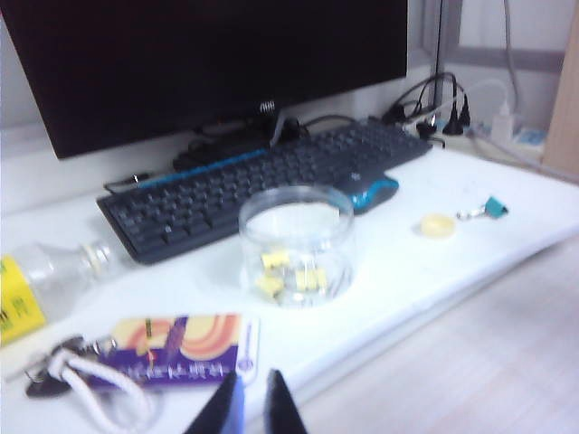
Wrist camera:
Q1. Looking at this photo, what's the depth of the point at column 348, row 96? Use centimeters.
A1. Looks like 79.0 centimeters.

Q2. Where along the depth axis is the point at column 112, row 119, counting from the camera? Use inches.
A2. Approximately 19.2 inches.

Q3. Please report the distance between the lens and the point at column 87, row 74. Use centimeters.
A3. Estimated at 45.5 centimeters.

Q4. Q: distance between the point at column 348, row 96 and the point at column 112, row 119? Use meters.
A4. About 0.453 meters apart.

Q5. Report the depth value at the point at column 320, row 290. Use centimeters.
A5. About 34.0 centimeters.

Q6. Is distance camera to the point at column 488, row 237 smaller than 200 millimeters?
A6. No.

